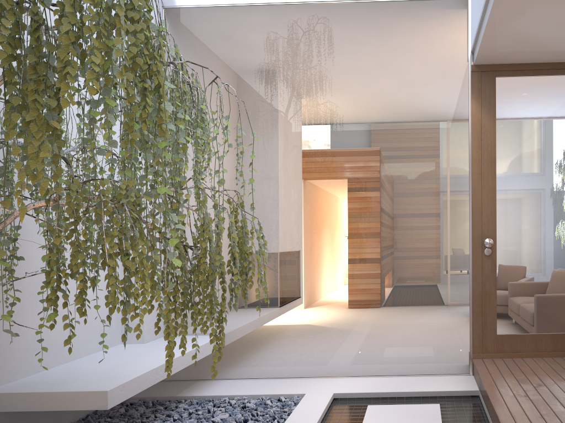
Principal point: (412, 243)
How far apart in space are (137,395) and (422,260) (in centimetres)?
243

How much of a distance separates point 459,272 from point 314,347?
1.36 metres

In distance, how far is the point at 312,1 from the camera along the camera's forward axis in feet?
12.8

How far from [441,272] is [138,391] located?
2.26 m

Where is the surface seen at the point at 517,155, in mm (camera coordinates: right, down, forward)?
(858, -731, 3883)

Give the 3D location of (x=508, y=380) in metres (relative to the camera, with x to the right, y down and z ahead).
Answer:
(0.70, 0.97, 3.28)

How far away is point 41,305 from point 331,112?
241 cm

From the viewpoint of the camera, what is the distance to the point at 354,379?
3860mm

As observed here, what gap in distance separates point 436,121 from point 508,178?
780mm

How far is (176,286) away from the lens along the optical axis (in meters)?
1.82

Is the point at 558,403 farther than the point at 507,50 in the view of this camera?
No

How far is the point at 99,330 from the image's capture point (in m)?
3.39

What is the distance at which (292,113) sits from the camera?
3900mm

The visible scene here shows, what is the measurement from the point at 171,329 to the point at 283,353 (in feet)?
7.31

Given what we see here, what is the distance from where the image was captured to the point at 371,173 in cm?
389

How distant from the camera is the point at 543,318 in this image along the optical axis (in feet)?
12.7

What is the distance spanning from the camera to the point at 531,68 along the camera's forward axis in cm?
386

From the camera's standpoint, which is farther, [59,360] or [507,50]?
[507,50]

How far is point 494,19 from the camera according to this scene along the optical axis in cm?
308

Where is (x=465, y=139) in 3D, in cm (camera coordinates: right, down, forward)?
(43, -87, 388)

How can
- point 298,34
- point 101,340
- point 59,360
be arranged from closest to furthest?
point 59,360, point 101,340, point 298,34

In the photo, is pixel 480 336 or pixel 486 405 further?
pixel 480 336

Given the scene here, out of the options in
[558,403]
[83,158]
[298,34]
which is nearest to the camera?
[83,158]
